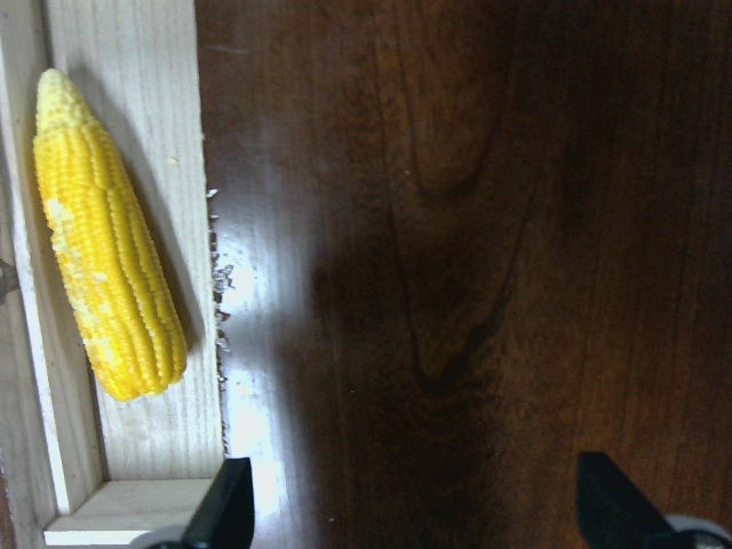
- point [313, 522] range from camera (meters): 0.253
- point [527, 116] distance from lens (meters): 0.223
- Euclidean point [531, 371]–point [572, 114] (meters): 0.114
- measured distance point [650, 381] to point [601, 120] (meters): 0.121
